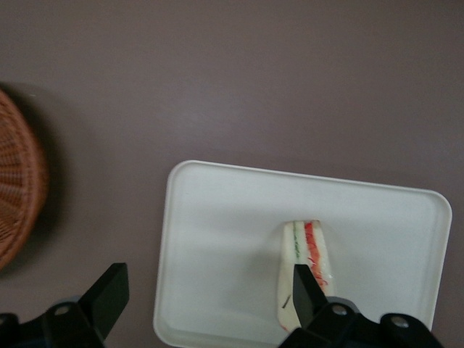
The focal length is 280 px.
Tell me how to nudge the arm so it's aiming right at the basket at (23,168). Use cm. -> left 24.8 centimeters / up 3.3 centimeters
Let me know the depth of the basket. Use cm. -> 34.6 centimeters
